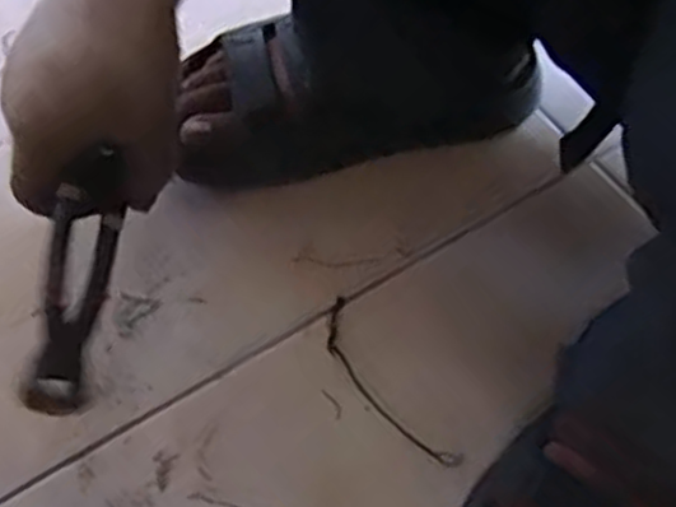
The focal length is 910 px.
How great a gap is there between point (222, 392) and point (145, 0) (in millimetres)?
224

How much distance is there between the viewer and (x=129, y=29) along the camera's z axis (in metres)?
0.44

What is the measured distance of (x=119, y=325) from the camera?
1.734 feet

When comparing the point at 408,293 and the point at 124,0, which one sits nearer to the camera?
the point at 124,0

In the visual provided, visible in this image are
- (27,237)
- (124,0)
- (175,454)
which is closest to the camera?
(124,0)

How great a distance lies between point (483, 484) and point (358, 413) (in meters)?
0.08

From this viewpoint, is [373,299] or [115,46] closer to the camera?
[115,46]

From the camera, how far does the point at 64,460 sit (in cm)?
48.5

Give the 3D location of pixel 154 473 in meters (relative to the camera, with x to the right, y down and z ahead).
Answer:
(-0.100, 0.120, 0.492)

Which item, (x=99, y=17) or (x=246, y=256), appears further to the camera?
(x=246, y=256)

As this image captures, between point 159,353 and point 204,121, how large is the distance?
150 millimetres

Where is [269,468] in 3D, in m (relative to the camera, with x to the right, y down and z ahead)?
(-0.038, 0.118, 0.506)

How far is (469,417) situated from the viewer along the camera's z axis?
53.3 centimetres

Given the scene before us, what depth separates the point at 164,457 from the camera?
1.632 ft

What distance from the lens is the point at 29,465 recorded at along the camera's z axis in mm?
480

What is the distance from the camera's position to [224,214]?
58.3cm

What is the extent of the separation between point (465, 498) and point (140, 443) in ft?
0.58

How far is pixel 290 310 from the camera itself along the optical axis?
56.1 cm

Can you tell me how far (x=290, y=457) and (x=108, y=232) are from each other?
0.16m

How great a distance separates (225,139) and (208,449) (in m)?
0.19

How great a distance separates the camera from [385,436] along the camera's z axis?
52.4 cm

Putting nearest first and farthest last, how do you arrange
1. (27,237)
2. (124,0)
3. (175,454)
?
(124,0) < (175,454) < (27,237)

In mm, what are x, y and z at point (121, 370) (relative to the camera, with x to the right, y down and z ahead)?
(-125, 68, 517)
